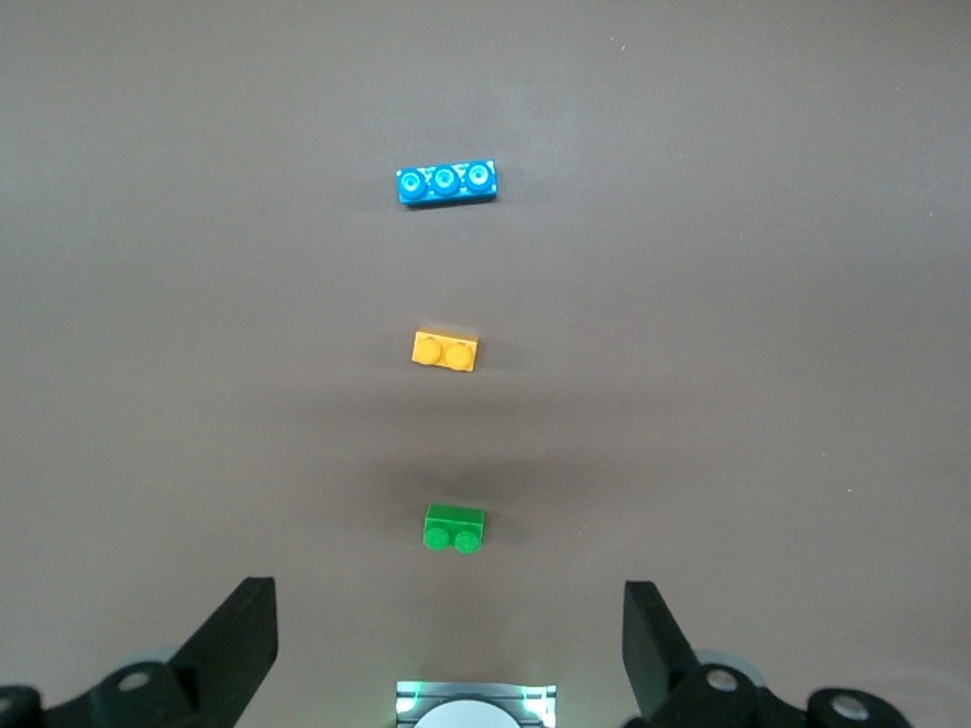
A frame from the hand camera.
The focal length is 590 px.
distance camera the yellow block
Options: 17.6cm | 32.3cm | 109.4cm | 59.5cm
59.5cm

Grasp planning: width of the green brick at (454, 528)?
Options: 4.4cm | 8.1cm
4.4cm

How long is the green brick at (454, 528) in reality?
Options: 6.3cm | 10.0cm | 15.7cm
6.3cm

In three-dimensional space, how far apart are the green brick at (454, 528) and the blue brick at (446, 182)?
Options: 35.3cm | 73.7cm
35.3cm

